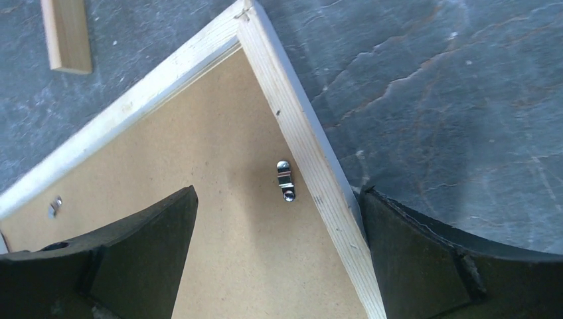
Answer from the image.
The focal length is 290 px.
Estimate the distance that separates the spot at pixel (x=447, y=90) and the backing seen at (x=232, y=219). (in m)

I'd say 0.138 m.

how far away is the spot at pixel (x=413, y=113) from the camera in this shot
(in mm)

Depth: 141 mm.

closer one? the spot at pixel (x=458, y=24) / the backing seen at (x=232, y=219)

The spot at pixel (x=458, y=24) sits closer.

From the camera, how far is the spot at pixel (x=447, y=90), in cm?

Looks like 13.5 cm.

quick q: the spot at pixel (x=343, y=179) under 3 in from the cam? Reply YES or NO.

NO

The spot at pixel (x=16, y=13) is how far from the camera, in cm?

Approximately 25.1 cm.

